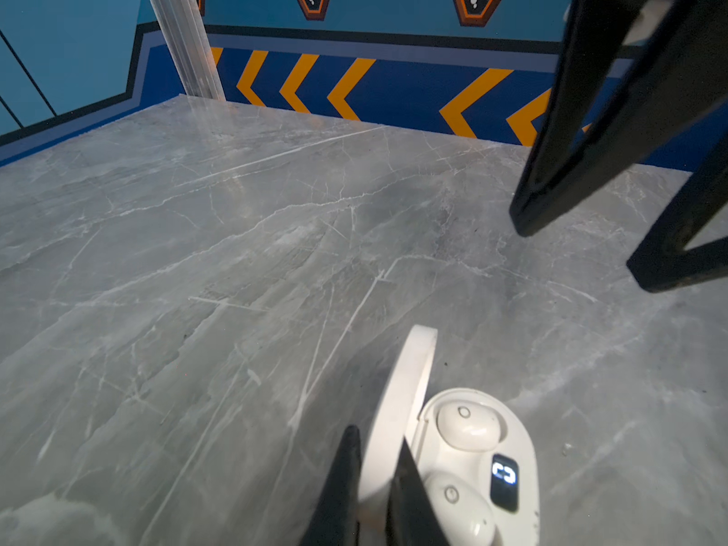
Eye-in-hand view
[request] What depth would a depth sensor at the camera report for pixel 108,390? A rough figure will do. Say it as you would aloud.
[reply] Six inches.
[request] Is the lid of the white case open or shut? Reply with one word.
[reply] Open
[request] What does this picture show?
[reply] A white earbud case with two earbuds sits on a grey marble-look surface near black gripper fingers, with a blue wall with yellow chevrons behind.
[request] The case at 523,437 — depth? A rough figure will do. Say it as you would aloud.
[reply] Four inches.
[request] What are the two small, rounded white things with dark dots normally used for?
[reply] Listening to audio
